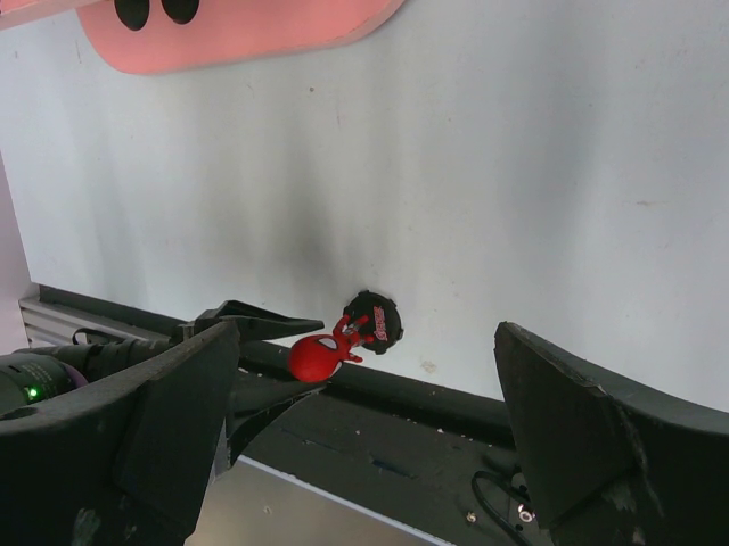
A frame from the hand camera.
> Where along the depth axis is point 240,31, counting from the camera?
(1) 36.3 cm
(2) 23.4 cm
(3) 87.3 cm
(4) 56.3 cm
1
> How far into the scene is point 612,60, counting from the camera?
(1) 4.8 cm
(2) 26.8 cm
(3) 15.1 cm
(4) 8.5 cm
2
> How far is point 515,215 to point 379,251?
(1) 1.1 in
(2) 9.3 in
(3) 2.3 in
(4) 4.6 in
4
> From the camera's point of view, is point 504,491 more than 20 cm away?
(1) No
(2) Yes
2
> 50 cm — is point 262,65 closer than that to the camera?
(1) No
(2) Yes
2
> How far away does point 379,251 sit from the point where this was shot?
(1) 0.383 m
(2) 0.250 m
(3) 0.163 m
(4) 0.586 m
1
